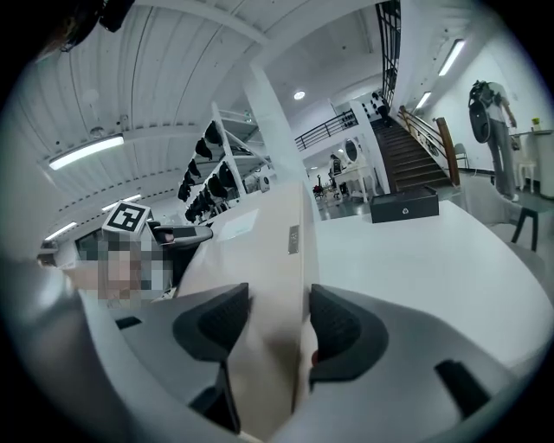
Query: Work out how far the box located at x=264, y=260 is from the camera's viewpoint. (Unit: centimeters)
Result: The box located at x=264, y=260 sits about 12.1 cm away.
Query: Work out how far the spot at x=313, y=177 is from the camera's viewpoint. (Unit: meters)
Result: I'd estimate 6.291 m.
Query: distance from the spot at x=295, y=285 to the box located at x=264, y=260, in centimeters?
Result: It comes to 3.8 cm.
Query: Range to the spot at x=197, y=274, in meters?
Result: Its depth is about 0.147 m.
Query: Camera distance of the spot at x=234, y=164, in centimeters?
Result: I'd estimate 101.0 cm.
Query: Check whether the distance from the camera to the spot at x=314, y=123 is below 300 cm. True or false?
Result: False.
